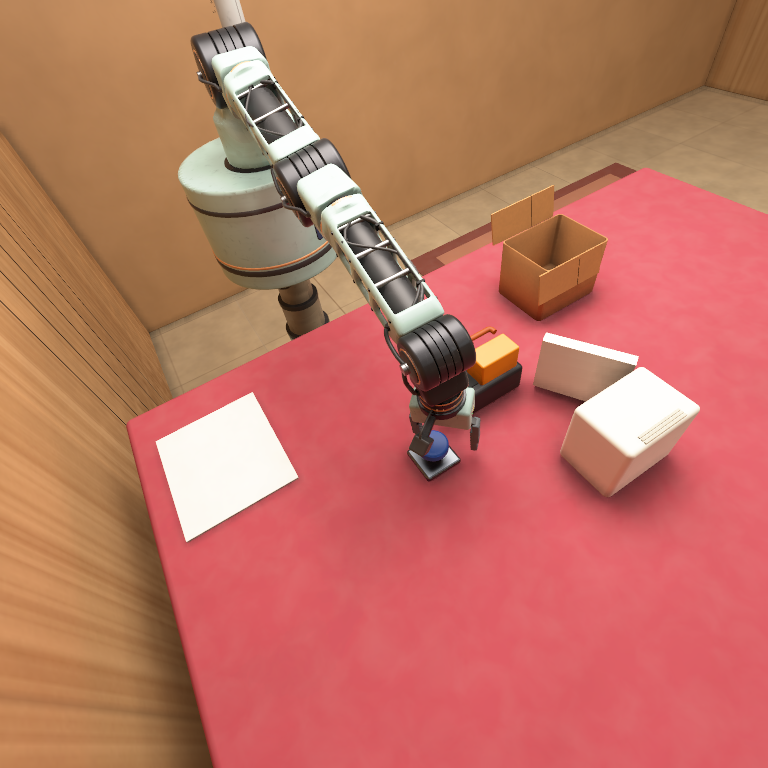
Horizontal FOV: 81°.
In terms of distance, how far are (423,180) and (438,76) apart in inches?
21.40

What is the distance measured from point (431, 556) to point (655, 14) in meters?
3.889

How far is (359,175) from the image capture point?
253.3 cm

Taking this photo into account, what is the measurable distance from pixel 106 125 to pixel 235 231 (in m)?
1.335

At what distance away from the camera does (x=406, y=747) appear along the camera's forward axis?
521mm

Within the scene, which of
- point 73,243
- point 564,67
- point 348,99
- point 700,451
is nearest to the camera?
point 700,451

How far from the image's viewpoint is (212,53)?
0.830 metres

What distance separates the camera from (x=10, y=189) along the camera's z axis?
1383 millimetres

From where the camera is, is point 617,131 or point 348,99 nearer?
point 348,99

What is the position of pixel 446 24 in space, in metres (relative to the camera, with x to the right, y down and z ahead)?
(0.317, -1.825, 2.259)

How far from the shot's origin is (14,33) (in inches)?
60.15

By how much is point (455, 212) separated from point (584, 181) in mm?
878

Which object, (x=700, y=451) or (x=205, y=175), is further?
(x=205, y=175)

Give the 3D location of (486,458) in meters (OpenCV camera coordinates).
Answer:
(0.171, 0.125, 0.744)

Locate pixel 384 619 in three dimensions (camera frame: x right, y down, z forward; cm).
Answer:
(0.1, 32.2, 60.9)

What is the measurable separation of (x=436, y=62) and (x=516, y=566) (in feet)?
8.569

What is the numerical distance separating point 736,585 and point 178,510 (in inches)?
32.51

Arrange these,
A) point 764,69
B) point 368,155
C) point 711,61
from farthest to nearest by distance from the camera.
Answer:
point 711,61 → point 764,69 → point 368,155

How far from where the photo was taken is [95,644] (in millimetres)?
625

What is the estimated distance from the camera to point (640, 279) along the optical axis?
0.972 meters

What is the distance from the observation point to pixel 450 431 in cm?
78.6

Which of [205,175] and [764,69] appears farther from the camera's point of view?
[764,69]

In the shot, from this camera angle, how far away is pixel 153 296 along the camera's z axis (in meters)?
2.354
